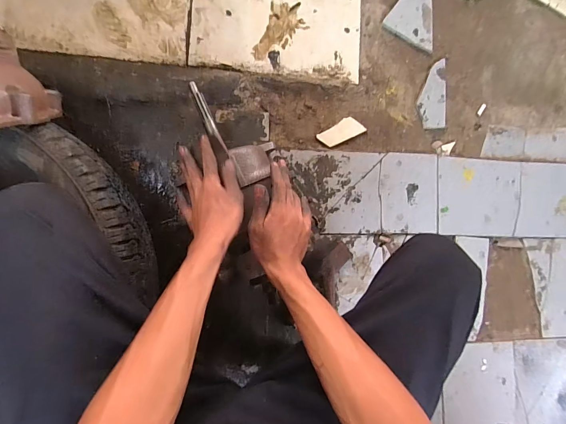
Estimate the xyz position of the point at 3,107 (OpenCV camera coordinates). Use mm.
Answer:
(-382, -143, 431)

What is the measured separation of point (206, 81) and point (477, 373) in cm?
90.3

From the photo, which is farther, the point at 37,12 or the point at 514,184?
the point at 514,184

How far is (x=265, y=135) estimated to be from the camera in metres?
0.703

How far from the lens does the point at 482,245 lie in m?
0.765

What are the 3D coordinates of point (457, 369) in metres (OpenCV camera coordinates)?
(0.406, 0.366, 0.732)

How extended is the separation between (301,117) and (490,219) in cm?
52.7

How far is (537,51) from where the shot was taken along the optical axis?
2.697ft

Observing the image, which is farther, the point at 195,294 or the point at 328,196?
the point at 328,196

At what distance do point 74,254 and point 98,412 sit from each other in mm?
160

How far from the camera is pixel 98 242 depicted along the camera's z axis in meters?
0.367

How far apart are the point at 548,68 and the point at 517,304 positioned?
24.13 inches

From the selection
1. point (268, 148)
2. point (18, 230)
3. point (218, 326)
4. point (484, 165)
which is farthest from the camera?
point (484, 165)

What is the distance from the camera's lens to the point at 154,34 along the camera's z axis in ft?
2.305

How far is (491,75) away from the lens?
0.809 m

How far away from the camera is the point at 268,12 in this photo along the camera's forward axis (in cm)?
74.0

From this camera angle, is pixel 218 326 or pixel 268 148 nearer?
pixel 268 148

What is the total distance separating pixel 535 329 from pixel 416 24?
801 mm

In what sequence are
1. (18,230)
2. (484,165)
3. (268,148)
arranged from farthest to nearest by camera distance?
(484,165)
(268,148)
(18,230)

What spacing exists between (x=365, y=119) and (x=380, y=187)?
0.170 meters

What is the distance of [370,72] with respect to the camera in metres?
0.764

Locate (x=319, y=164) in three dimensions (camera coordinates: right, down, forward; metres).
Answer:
(0.084, -0.109, 0.718)

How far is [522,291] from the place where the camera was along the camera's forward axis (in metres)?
0.779
